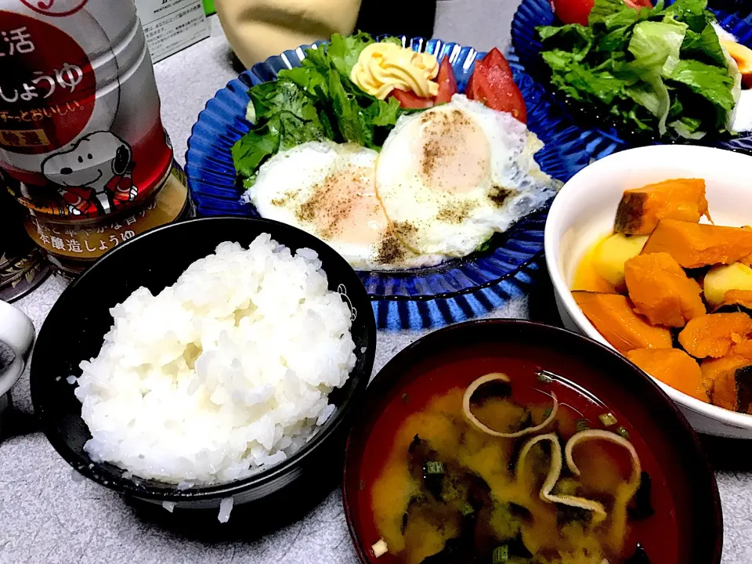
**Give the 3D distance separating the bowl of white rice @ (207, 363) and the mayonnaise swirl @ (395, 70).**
About 216 mm.

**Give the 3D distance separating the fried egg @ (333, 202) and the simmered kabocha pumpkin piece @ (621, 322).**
About 150 mm.

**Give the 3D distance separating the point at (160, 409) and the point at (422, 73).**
About 236 mm.

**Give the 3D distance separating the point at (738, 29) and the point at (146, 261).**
About 386 mm.

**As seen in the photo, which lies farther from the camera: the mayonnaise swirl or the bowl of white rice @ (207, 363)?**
The mayonnaise swirl is more distant.

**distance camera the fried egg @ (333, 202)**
Around 394 mm.

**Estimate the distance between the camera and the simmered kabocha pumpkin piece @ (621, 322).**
It's 319 mm away.

